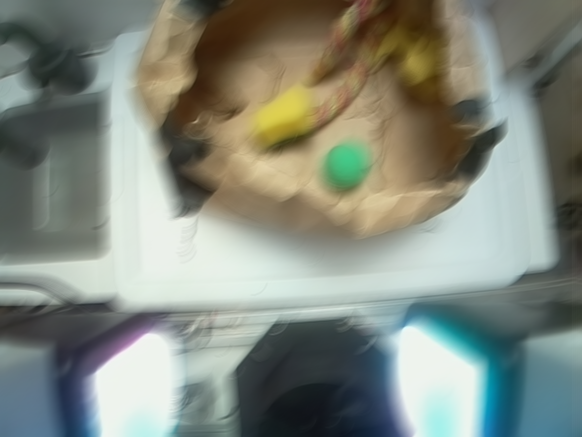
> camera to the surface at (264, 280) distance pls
29 centimetres
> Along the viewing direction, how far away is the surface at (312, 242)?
29 centimetres
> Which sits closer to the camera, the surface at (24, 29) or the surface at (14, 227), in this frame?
The surface at (24, 29)
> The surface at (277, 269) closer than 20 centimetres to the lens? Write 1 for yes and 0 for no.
0
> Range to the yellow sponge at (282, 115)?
26 centimetres
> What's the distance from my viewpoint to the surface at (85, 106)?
32 centimetres
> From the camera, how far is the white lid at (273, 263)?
29 centimetres
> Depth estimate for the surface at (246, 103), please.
30 centimetres
